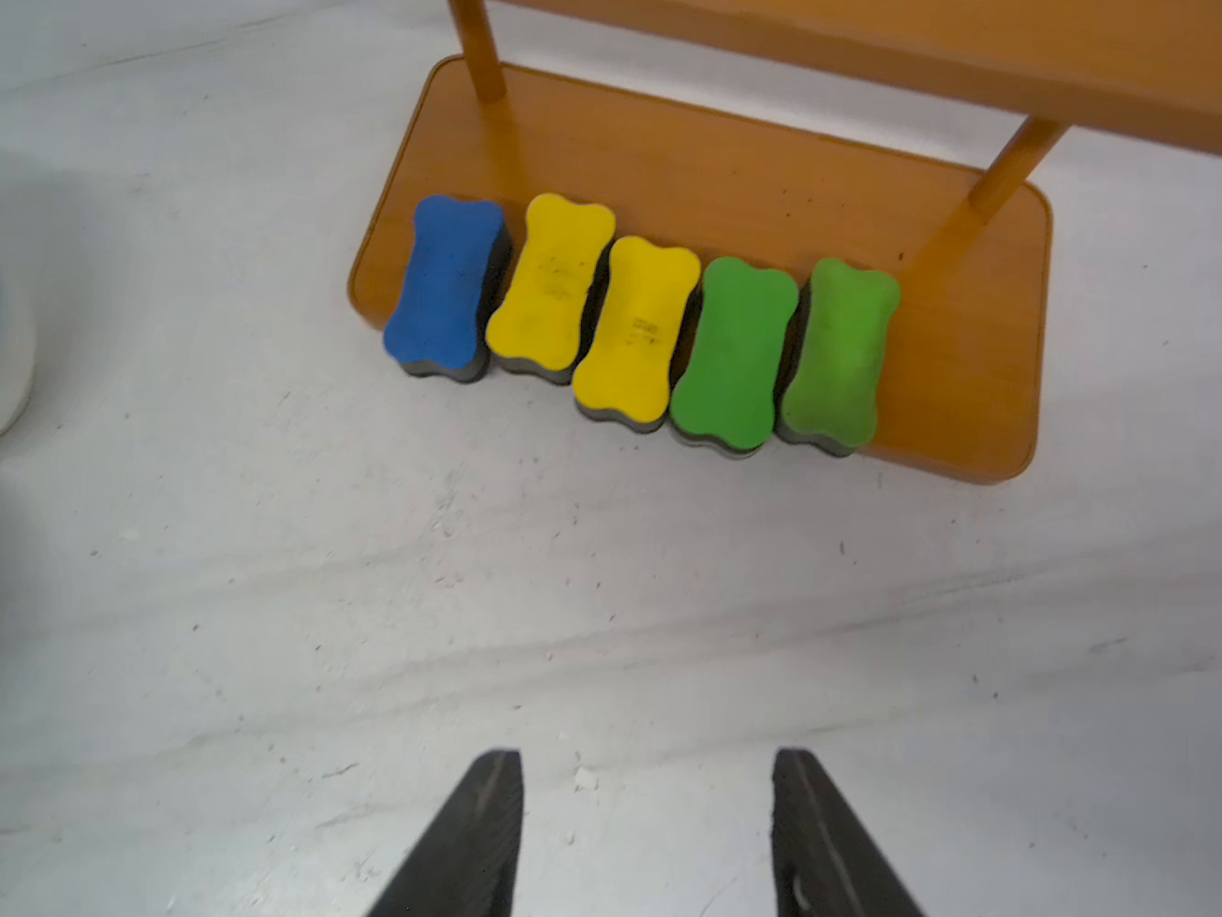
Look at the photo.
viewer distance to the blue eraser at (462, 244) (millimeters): 252
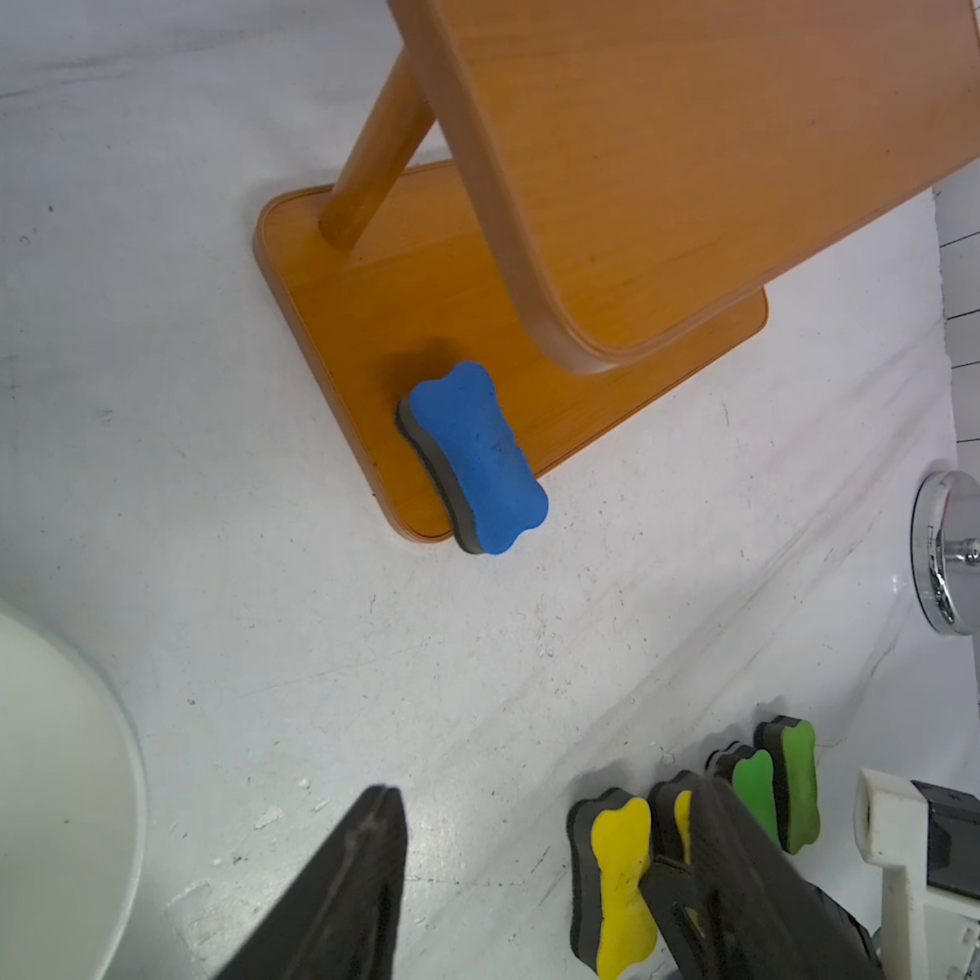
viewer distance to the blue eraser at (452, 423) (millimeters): 214
